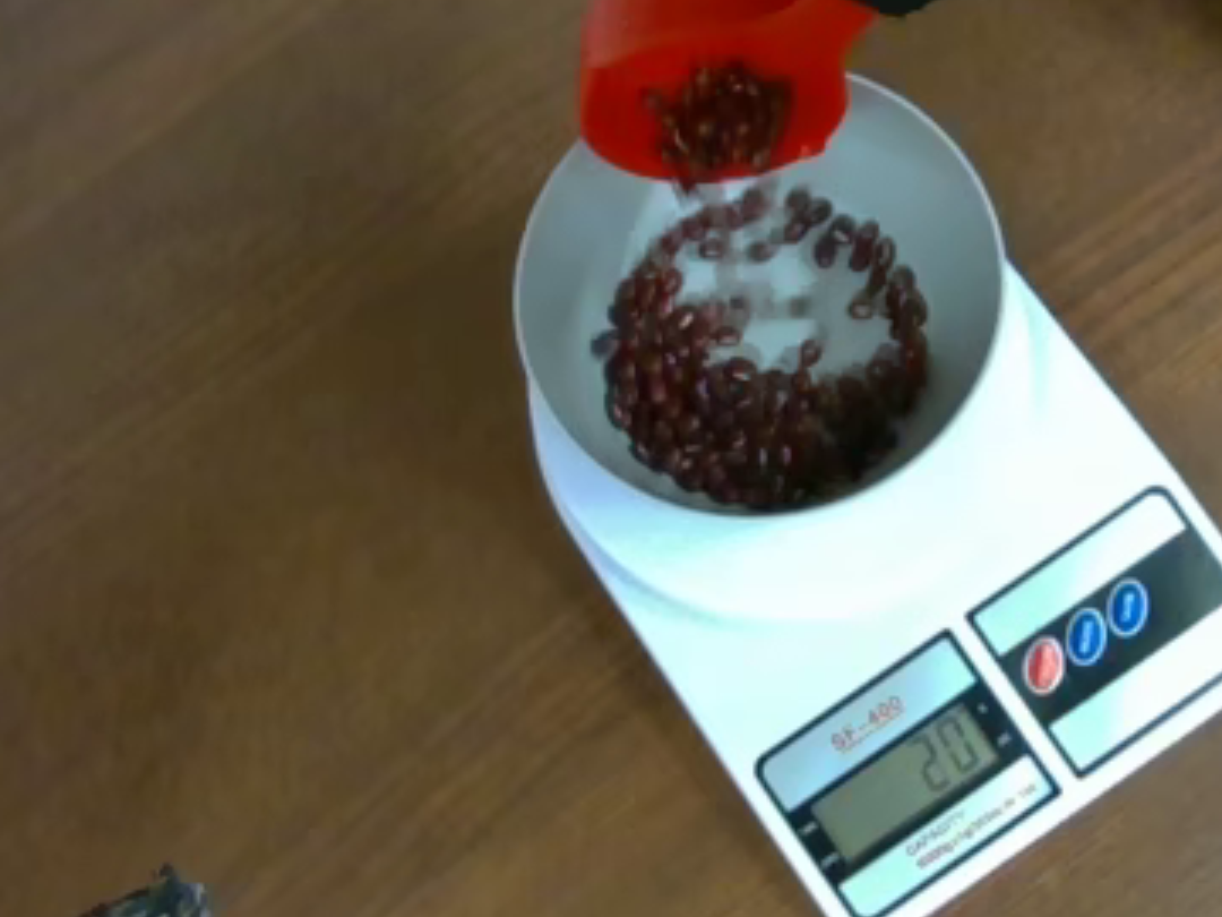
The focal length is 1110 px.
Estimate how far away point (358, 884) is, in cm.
33.6
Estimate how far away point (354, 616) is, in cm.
35.2
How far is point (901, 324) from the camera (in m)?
0.303
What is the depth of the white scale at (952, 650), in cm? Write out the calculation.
True span ≈ 15.2 cm
Edge pixels: (678, 691), (1110, 391)
Span in pixels = sqrt((1110 - 678)^2 + (691 - 391)^2) = 526 px
Depth = focal length * true span / span in pixels = 1110 * 15.2 / 526 = 32.1 cm
